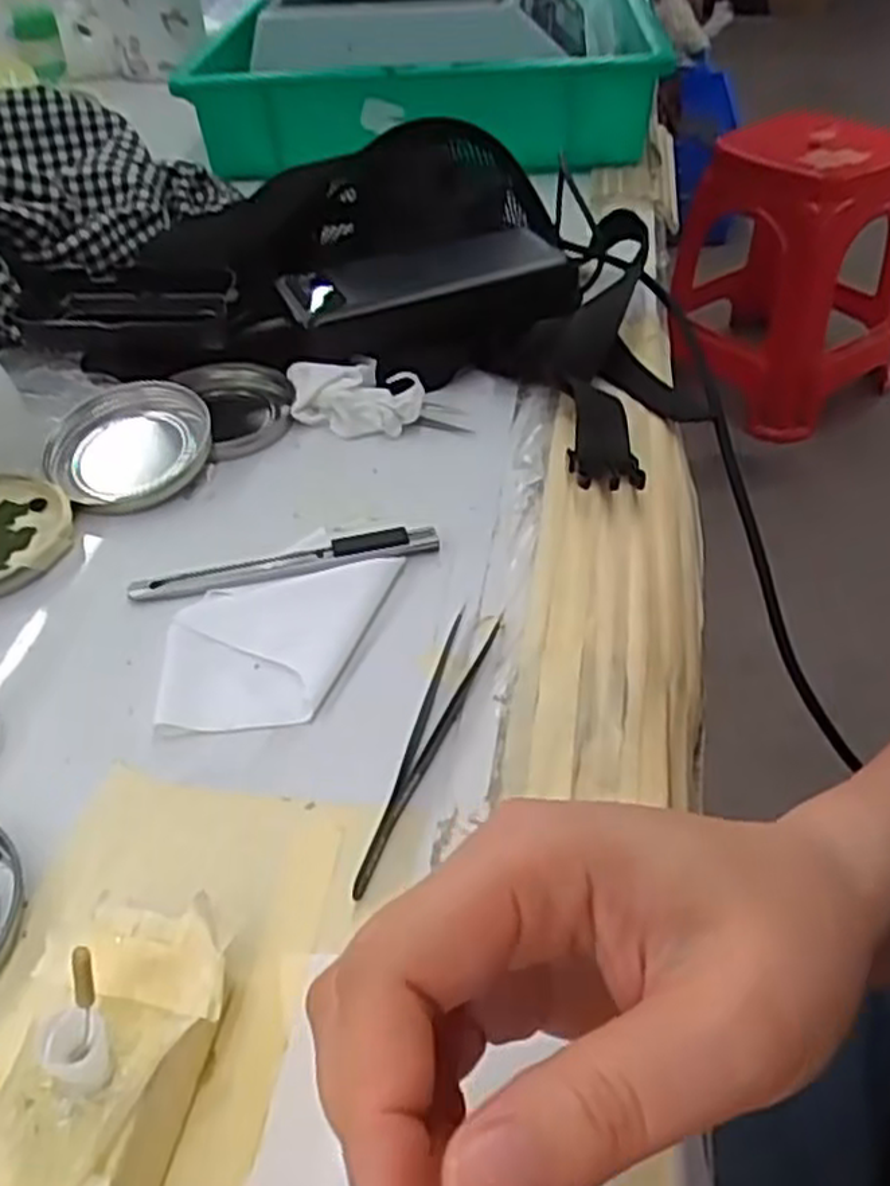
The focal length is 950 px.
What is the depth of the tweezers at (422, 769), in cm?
32.3
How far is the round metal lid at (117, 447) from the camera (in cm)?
44.9
